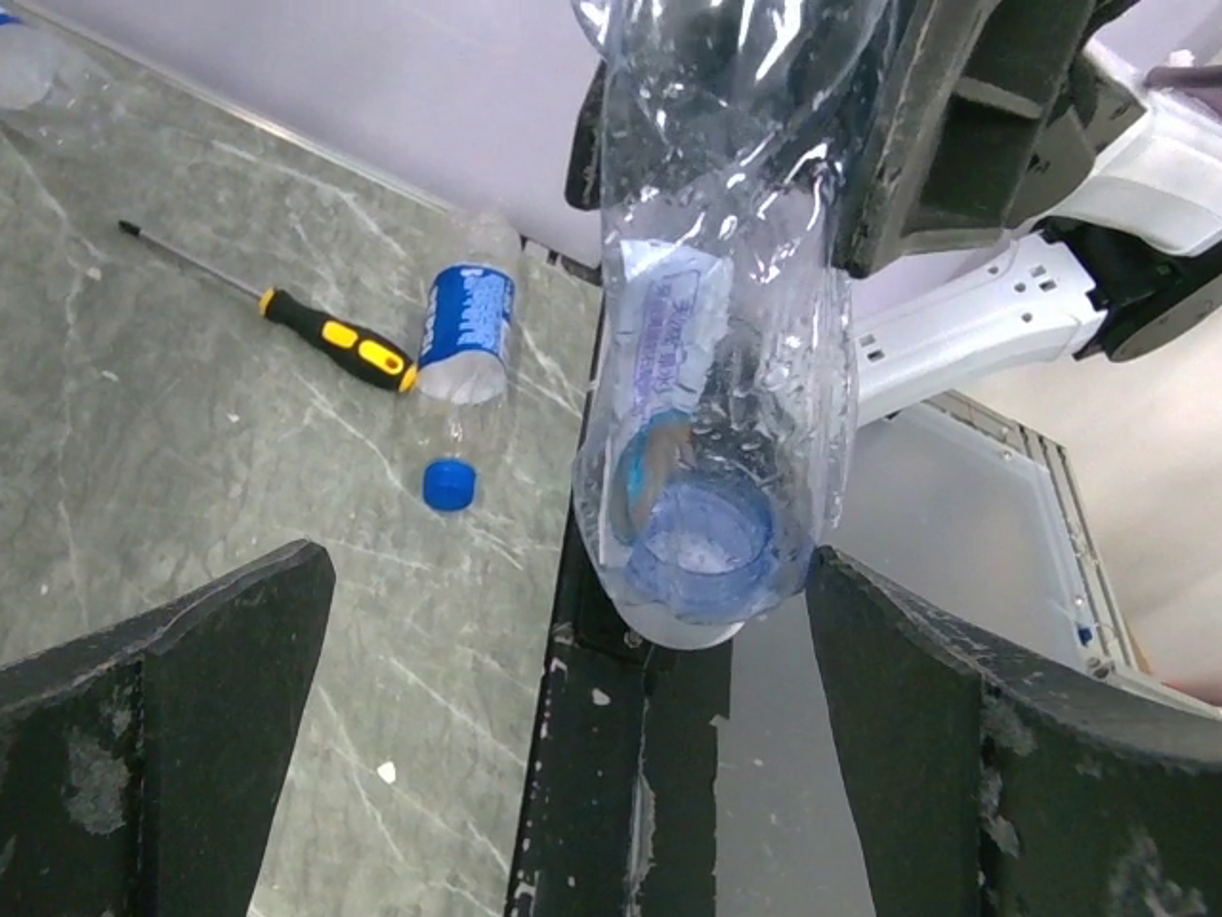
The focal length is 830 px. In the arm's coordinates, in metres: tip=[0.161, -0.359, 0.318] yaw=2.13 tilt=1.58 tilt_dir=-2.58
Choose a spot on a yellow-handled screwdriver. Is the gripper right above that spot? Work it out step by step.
Yellow-handled screwdriver: at (361, 352)
Where the gripper would land: (565, 560)
Gap right in the image ≈ -0.032 m
Gap up in the image ≈ 0.295 m
Image right, in the arm's axes = (cos(yaw), sin(yaw)) = (cos(2.13), sin(2.13)) = (-0.531, 0.848)
Image up, in the arm's axes = (-sin(yaw), cos(yaw)) = (-0.848, -0.531)
Move = gap right × image right + gap up × image up = -0.032 × (-0.531, 0.848) + 0.295 × (-0.848, -0.531) = (-0.233, -0.184) m
Target = tip + move = (0.161, -0.359) + (-0.233, -0.184) = (-0.072, -0.543) m
Distance to move = √((-0.233)² + (-0.184)²) = 0.297 m
Lined up (within 0.02 m)? 0.297 ≥ 0.02, so no
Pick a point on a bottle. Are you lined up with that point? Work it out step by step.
Bottle: at (463, 363)
Where the gripper would land: (565, 560)
Gap right in the image ≈ 0.027 m (measured parallel to the ground, though from here the point appears left of the landing spot)
Gap up in the image ≈ 0.294 m
Image right, in the arm's axes = (cos(yaw), sin(yaw)) = (cos(2.13), sin(2.13)) = (-0.531, 0.848)
Image up, in the arm's axes = (-sin(yaw), cos(yaw)) = (-0.848, -0.531)
Move = gap right × image right + gap up × image up = 0.027 × (-0.531, 0.848) + 0.294 × (-0.848, -0.531) = (-0.264, -0.133) m
Target = tip + move = (0.161, -0.359) + (-0.264, -0.133) = (-0.103, -0.492) m
Distance to move = √((-0.264)² + (-0.133)²) = 0.296 m
Lined up (within 0.02 m)? 0.296 ≥ 0.02, so no
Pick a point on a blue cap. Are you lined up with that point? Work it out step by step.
Blue cap: at (451, 476)
Where the gripper would land: (565, 560)
Gap right in the image ≈ 0.034 m (measured parallel to the ground, though from here the point appears left of the landing spot)
Gap up in the image ≈ 0.218 m
Image right, in the arm's axes = (cos(yaw), sin(yaw)) = (cos(2.13), sin(2.13)) = (-0.531, 0.848)
Image up, in the arm's axes = (-sin(yaw), cos(yaw)) = (-0.848, -0.531)
Move = gap right × image right + gap up × image up = 0.034 × (-0.531, 0.848) + 0.218 × (-0.848, -0.531) = (-0.203, -0.087) m
Target = tip + move = (0.161, -0.359) + (-0.203, -0.087) = (-0.042, -0.446) m
Distance to move = √((-0.203)² + (-0.087)²) = 0.221 m
Lined up (within 0.02 m)? 0.221 ≥ 0.02, so no
